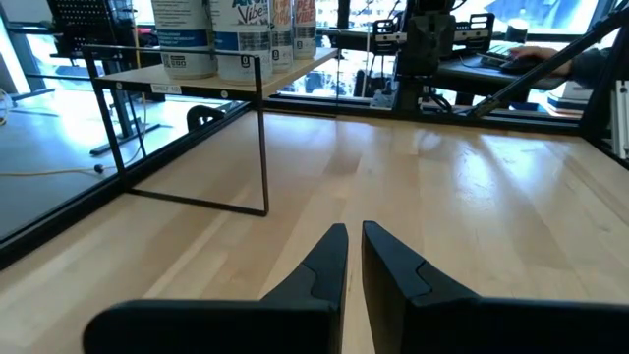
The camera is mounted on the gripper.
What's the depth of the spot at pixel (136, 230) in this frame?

about 35 centimetres

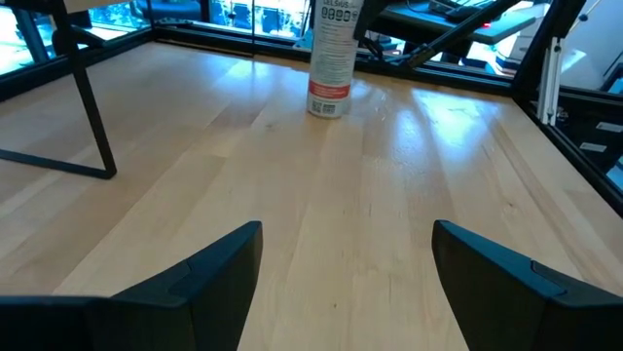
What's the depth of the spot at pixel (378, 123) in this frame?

about 45 centimetres

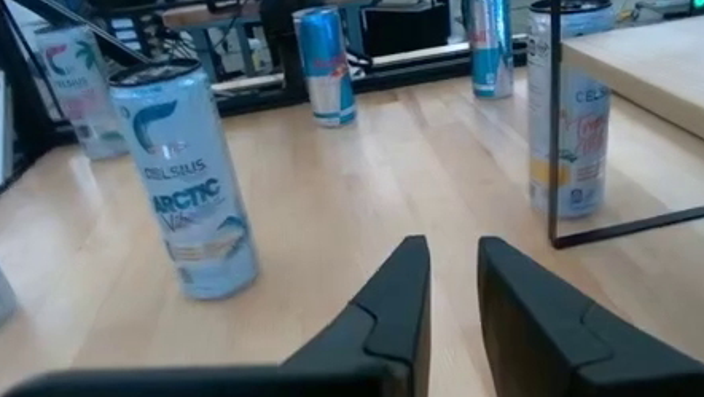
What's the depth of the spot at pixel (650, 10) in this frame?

about 354 centimetres

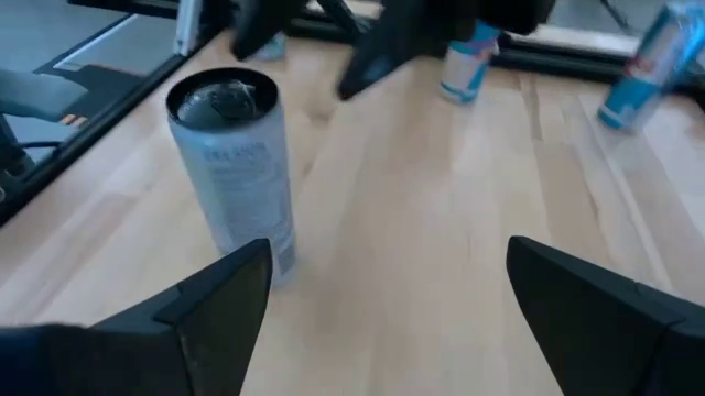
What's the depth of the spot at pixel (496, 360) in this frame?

about 24 centimetres

